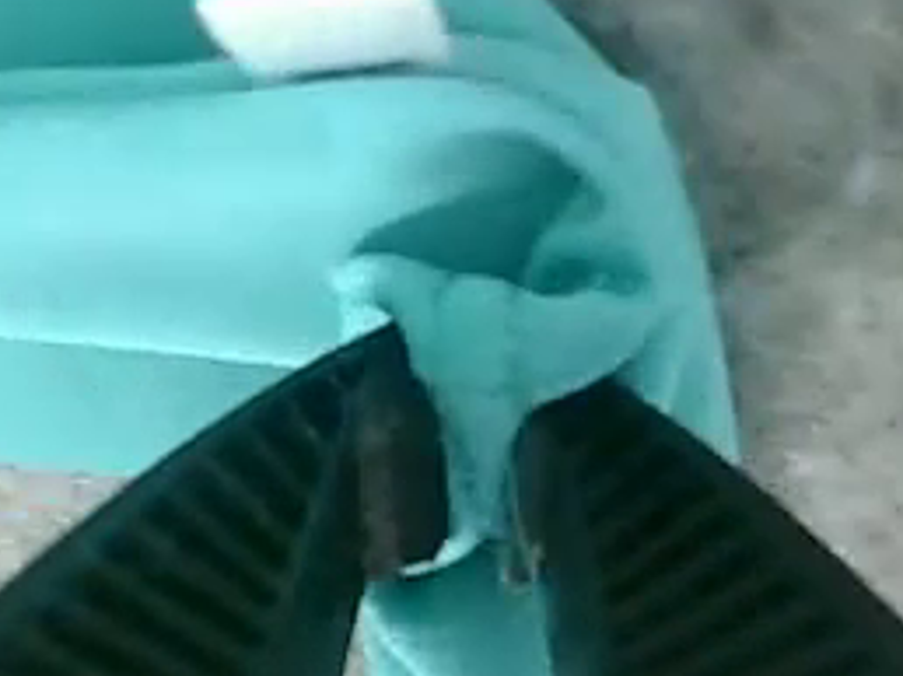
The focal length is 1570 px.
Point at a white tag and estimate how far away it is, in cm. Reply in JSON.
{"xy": [320, 22], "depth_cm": 11.6}
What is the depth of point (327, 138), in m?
0.122
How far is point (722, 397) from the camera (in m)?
0.140
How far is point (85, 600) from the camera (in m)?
0.096
